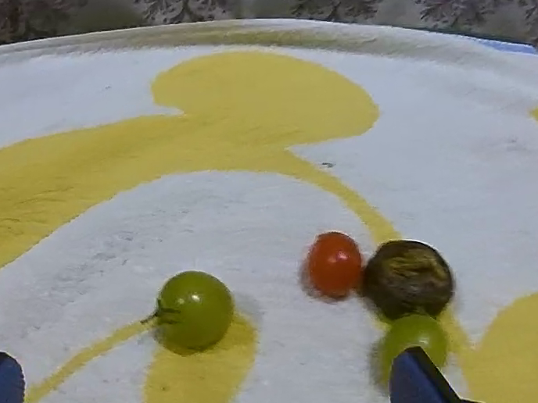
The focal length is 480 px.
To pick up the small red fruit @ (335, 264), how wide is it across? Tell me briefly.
The small red fruit @ (335, 264) is approximately 2.5 centimetres in width.
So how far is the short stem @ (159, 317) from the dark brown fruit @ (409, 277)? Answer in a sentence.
The distance of the short stem from the dark brown fruit @ (409, 277) is about 10.3 centimetres.
